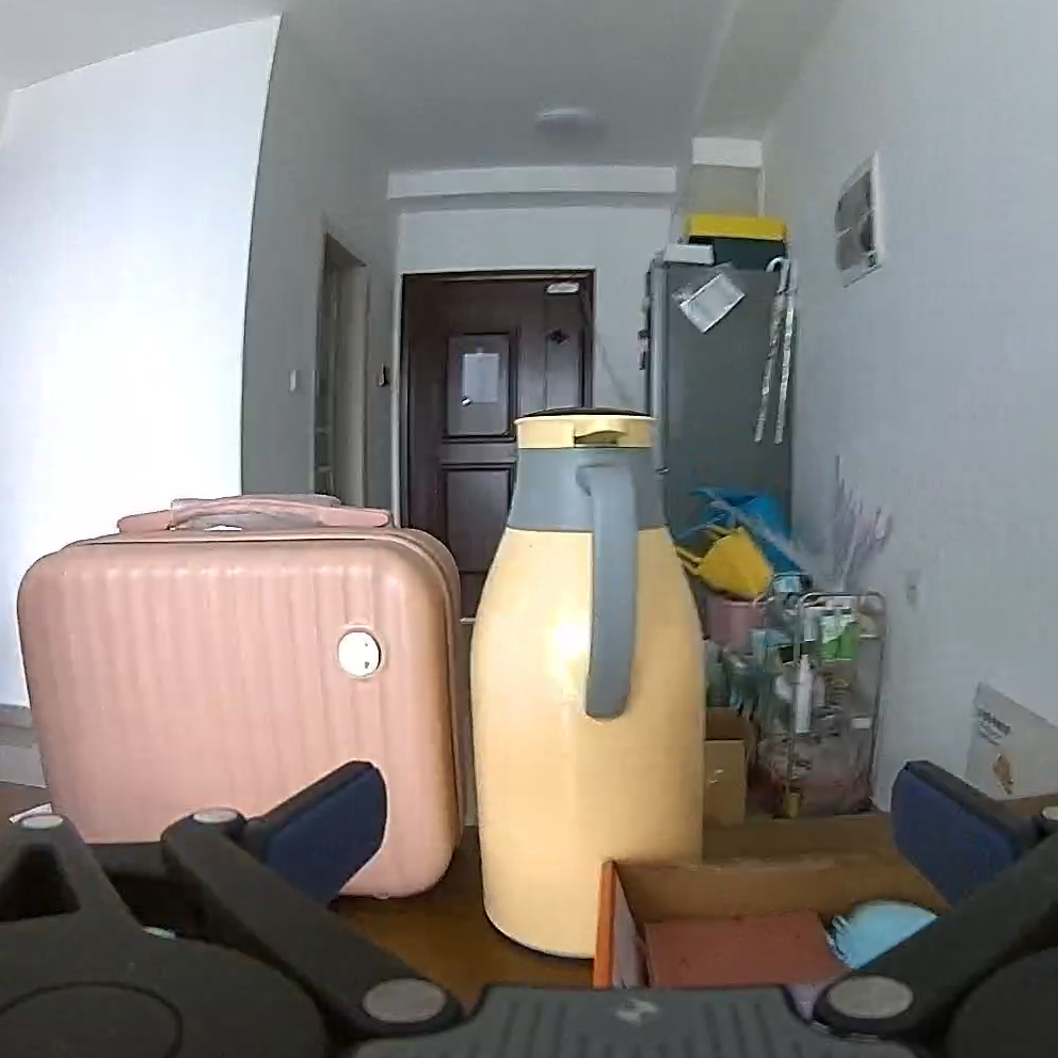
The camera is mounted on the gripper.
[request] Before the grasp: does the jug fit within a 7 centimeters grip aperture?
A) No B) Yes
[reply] A)
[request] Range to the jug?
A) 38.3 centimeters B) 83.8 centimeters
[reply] A)
